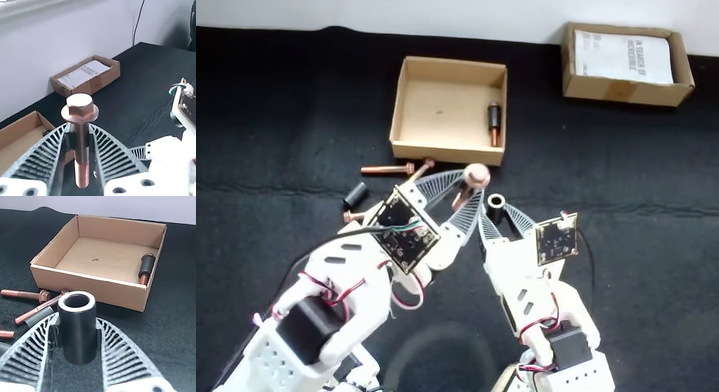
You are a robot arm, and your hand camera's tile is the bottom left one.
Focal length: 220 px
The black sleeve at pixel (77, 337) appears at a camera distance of 116 mm.
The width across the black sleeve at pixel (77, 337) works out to 20 mm.
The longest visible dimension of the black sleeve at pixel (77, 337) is 42 mm.
